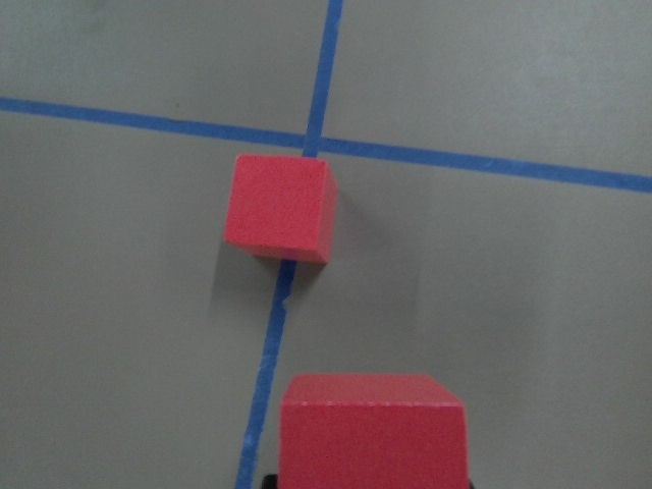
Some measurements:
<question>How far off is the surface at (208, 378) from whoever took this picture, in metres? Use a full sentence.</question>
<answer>In camera coordinates, the surface at (208, 378) has a depth of 0.283 m.</answer>
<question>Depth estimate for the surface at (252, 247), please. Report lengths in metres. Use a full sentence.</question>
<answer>From the lens, the surface at (252, 247) is about 0.252 m away.</answer>
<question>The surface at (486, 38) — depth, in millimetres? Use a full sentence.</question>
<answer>The surface at (486, 38) appears at a camera distance of 296 mm.</answer>
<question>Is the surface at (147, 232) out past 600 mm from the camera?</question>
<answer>No.</answer>
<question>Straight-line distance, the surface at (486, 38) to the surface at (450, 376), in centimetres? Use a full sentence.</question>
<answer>From the surface at (486, 38) to the surface at (450, 376) it is 20.9 cm.</answer>
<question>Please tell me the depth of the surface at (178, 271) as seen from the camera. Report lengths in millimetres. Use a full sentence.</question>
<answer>The camera is separated from the surface at (178, 271) by 297 mm.</answer>
